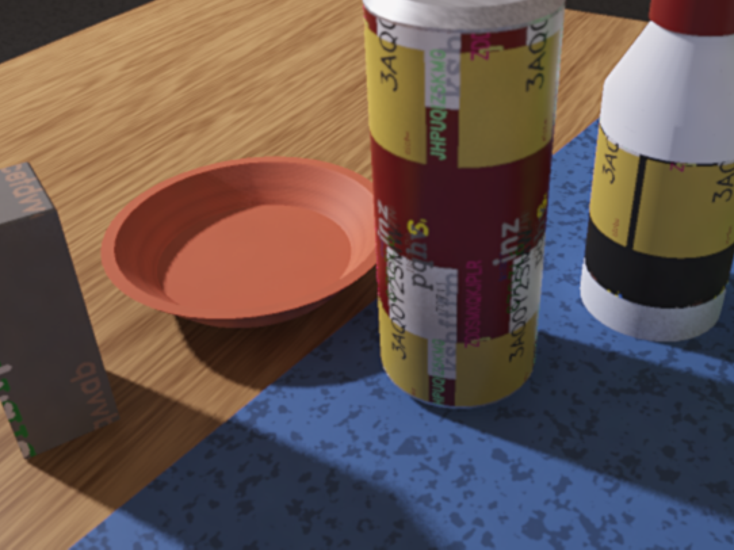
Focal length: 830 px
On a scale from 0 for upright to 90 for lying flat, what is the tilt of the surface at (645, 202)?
0°

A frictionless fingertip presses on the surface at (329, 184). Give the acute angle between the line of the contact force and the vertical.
48°

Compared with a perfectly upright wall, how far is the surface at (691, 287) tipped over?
0°

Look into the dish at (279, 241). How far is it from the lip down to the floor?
1.5 cm

